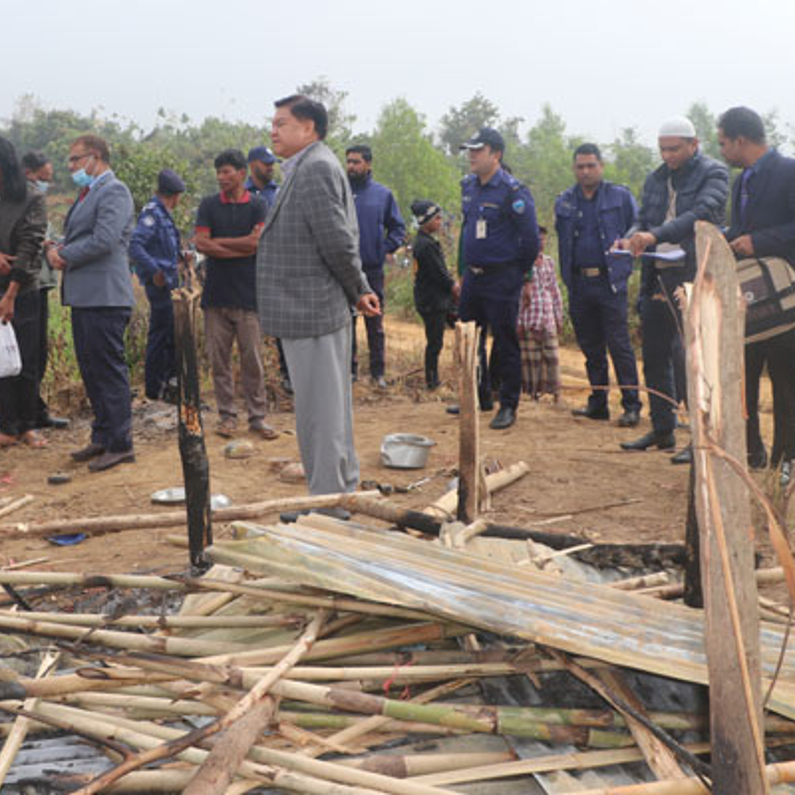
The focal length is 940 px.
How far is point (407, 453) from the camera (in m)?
5.918
